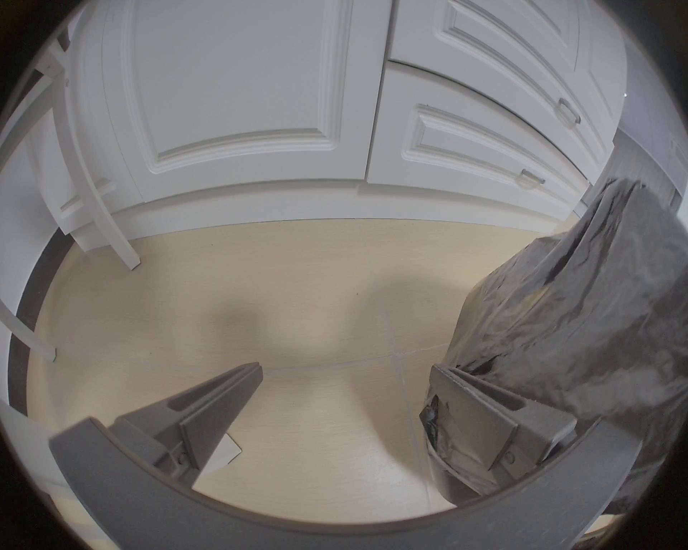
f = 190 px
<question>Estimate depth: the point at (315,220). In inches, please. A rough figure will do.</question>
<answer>Depth: 14in.</answer>
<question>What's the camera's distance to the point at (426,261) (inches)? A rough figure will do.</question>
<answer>The camera is 12in from the point at (426,261).</answer>
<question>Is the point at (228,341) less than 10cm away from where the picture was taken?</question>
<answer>no</answer>
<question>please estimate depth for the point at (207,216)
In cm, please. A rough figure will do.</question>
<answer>Looks like 29cm.</answer>
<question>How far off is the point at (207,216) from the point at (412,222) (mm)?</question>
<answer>Roughly 407mm in a straight line.</answer>
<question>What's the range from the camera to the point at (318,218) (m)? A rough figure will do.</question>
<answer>0.34m, roughly.</answer>
